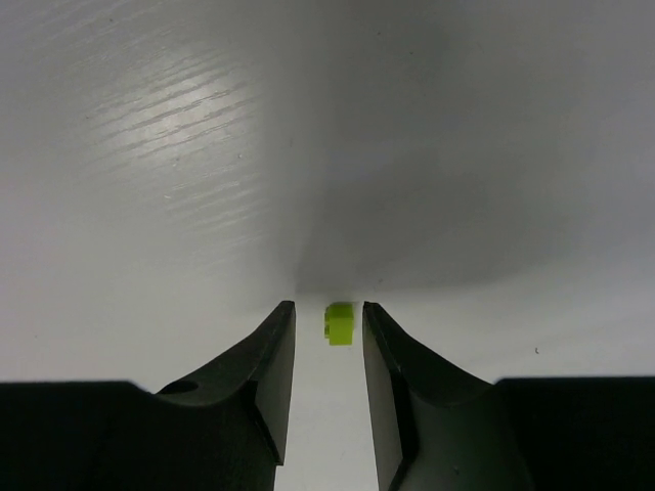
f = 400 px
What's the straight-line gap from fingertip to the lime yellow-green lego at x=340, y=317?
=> 1.6 cm
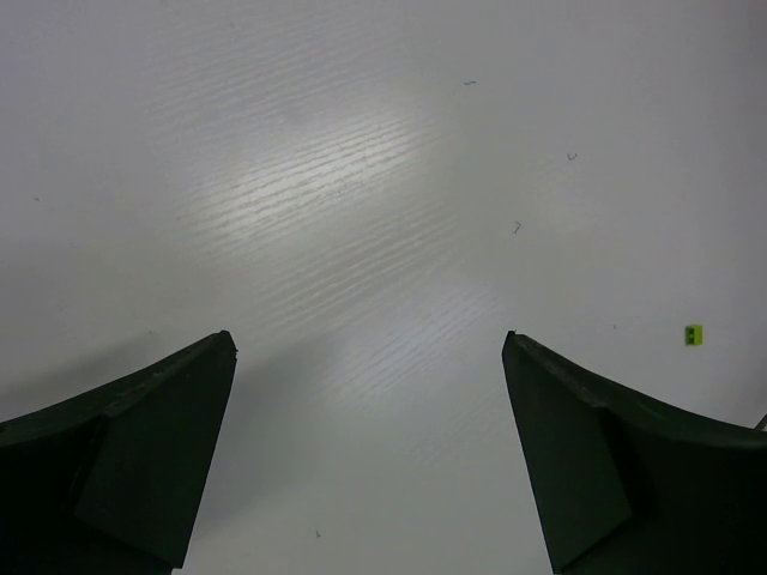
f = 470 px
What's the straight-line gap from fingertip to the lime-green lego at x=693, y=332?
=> 33.9 cm
